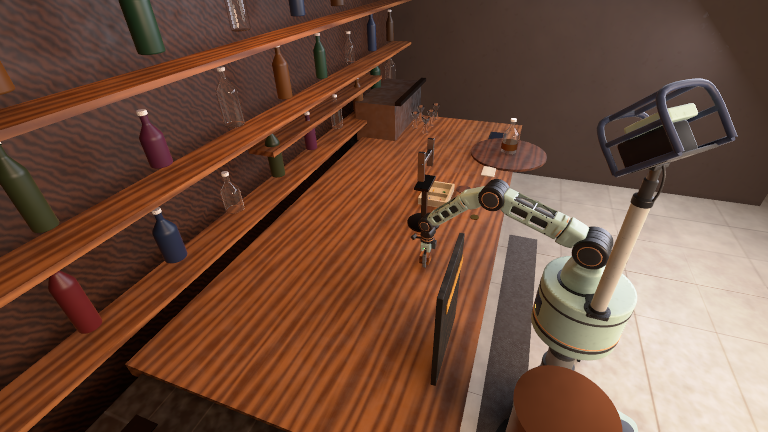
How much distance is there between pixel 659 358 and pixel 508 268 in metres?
1.16

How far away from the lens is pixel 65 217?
148.2 centimetres

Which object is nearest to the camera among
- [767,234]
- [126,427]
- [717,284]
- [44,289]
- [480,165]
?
[126,427]

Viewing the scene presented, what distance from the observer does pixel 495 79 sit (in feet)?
13.62

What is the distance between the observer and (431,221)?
176.3 centimetres

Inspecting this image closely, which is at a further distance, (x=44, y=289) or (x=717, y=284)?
(x=717, y=284)

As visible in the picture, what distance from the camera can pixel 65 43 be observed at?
1.38 metres

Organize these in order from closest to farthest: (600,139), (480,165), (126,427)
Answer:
(600,139) → (126,427) → (480,165)

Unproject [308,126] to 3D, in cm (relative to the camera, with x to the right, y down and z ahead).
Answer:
(-48.1, -57.1, 244.0)

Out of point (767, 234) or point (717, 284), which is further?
point (767, 234)

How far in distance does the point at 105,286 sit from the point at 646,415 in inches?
114.20

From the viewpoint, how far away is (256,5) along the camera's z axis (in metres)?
2.25

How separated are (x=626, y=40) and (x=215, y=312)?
4.10 metres

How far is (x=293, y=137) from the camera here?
2297 millimetres

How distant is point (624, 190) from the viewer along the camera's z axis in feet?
13.89

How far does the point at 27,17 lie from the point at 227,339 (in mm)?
1323

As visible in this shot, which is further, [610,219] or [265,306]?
[610,219]

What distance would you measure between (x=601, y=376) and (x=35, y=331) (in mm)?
2907

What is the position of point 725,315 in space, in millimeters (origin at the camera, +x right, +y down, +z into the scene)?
(2473, 721, 2772)

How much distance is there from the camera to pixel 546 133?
14.002ft

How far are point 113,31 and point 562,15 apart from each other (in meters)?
3.68

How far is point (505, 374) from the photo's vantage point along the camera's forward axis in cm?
242.4

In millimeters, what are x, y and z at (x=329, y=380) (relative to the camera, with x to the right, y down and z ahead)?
(-202, 611, 1421)
